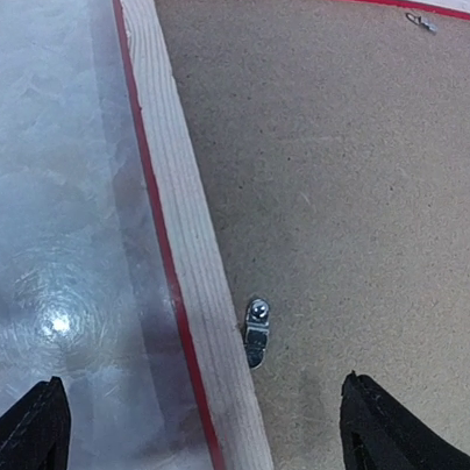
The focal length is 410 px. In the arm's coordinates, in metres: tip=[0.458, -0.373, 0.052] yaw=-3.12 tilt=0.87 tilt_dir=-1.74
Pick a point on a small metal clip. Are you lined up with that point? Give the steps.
Small metal clip: pixel (257, 312)
Going straight down, the gripper lands at: (176, 392)
Gap right in the picture ≈ 0.026 m
Gap up in the picture ≈ 0.026 m
Picture right, in the arm's axes = (cos(yaw), sin(yaw)) = (cos(-3.12), sin(-3.12)) = (-1.000, -0.022)
Picture up, in the arm's axes = (-sin(yaw), cos(yaw)) = (0.022, -1.000)
Move = gap right * picture right + gap up * picture up = 0.026 * (-1.000, -0.022) + 0.026 * (0.022, -1.000) = (-0.025, -0.027) m
Target = tip + move = (0.458, -0.373) + (-0.025, -0.027) = (0.433, -0.400) m
Length of the move = sqrt((-0.025)^2 + (-0.027)^2) = 0.037 m
Lined up (within 0.02 m)? 0.037 >= 0.02, so no
